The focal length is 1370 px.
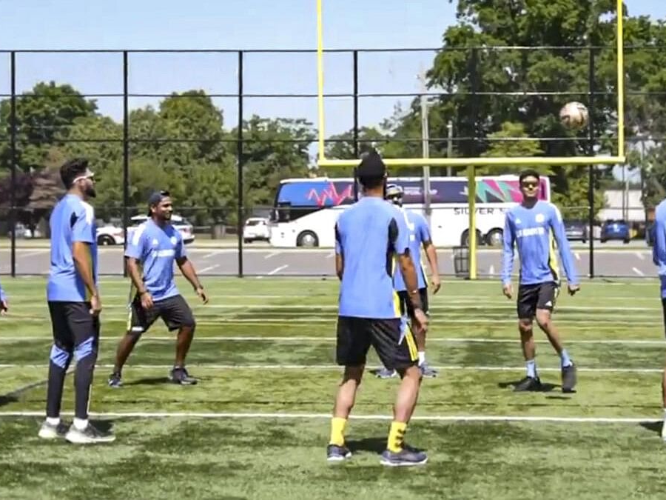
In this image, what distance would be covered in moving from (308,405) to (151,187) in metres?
49.9

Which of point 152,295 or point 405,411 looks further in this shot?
point 152,295

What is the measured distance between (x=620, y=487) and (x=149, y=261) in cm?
552

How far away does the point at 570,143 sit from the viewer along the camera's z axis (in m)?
29.7

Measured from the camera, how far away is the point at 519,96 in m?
30.3

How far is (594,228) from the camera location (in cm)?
3519

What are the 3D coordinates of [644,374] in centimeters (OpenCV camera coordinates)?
(290, 116, 1265)

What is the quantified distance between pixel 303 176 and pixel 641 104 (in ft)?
57.5

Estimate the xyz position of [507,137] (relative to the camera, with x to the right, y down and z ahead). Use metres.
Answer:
(3.88, -2.51, 30.38)

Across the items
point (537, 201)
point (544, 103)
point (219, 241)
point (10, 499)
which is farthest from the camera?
point (219, 241)

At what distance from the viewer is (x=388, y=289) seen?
807 centimetres

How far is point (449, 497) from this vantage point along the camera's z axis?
727 centimetres

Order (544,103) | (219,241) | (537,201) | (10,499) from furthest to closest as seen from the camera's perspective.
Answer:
(219,241) → (544,103) → (537,201) → (10,499)

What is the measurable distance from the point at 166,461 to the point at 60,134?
42.3m

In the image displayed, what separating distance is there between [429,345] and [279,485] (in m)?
7.92

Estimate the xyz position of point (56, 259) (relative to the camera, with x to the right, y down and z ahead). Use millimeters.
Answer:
(-1828, 64, 9106)

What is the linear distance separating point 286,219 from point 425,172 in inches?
342

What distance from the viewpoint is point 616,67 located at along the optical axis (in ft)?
90.8

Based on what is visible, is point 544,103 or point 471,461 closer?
point 471,461

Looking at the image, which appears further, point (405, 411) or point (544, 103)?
point (544, 103)

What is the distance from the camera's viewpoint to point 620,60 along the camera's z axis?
963 inches

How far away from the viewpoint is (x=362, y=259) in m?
8.05

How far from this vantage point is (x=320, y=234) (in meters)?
47.3
